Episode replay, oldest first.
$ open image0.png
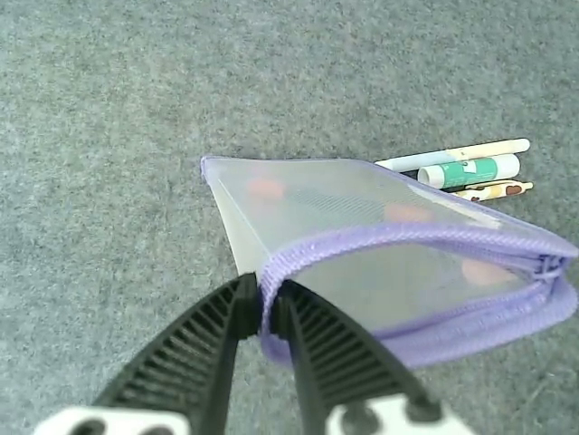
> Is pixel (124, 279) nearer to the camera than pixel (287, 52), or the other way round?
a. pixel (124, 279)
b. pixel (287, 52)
a
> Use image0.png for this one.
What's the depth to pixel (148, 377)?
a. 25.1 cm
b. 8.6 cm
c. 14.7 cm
b
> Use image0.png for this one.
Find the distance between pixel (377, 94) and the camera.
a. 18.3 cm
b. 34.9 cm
b
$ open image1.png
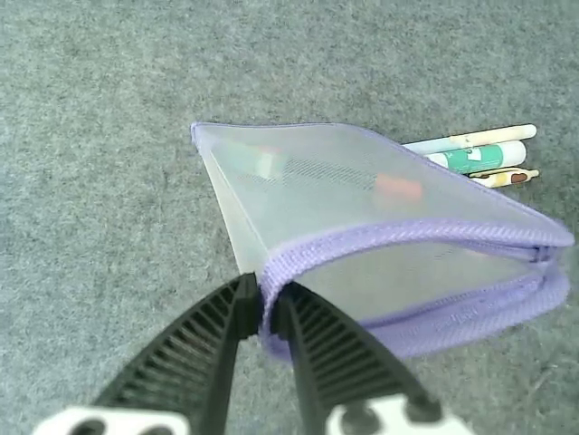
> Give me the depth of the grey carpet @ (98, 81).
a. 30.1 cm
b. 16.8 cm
a
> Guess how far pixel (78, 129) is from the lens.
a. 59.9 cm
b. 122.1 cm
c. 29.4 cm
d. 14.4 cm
c
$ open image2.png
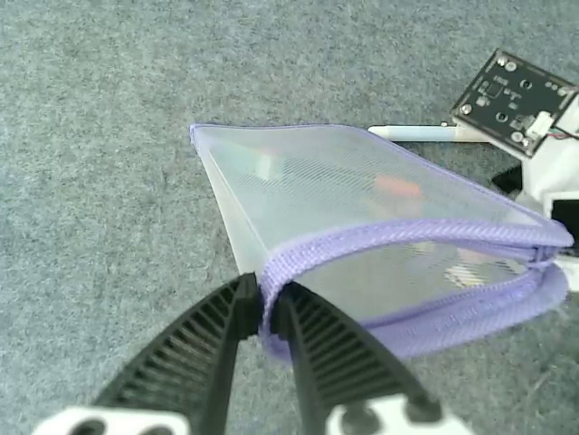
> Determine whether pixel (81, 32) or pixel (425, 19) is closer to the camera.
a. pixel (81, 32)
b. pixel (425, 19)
a
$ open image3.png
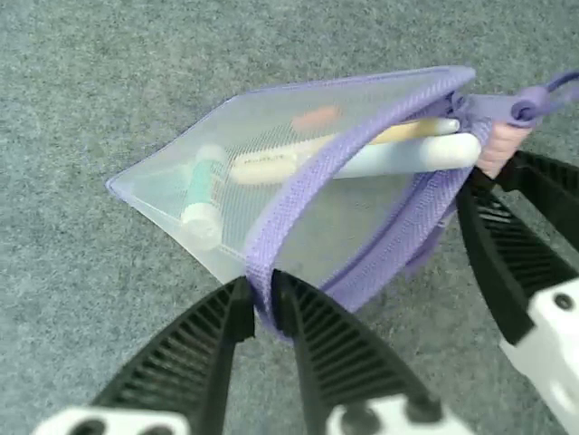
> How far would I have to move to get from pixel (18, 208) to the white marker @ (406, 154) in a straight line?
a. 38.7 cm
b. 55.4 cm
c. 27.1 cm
c
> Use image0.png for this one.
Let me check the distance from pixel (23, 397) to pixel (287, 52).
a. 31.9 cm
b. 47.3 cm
a
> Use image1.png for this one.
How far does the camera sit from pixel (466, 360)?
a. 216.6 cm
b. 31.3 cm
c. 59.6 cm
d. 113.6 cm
b
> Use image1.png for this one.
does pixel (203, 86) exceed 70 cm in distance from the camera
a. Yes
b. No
b
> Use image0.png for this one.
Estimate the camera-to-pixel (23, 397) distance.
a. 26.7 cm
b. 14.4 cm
a
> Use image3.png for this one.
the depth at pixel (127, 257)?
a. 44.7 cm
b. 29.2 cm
b
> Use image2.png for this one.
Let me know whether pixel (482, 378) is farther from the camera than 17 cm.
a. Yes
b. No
a
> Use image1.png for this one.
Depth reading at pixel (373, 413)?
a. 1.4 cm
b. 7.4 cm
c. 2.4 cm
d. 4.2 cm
b
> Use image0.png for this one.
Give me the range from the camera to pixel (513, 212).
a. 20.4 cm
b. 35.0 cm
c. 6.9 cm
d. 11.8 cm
b
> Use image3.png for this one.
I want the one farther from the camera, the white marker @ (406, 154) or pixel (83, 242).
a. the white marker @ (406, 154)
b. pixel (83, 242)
b
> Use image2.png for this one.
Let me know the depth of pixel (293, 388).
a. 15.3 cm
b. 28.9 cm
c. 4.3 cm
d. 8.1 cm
b
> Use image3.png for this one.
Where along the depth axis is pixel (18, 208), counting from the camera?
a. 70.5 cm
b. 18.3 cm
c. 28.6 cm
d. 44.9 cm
c
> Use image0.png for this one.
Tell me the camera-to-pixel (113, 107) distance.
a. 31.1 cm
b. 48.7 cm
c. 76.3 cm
a
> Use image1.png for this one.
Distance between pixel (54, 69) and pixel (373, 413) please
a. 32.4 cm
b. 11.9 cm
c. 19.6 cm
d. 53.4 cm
a
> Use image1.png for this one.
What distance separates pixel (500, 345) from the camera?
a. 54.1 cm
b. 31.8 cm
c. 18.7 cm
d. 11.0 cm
b
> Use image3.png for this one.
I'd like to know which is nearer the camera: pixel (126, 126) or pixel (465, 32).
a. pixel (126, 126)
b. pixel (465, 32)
a
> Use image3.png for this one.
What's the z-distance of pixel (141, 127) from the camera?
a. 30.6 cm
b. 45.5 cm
a
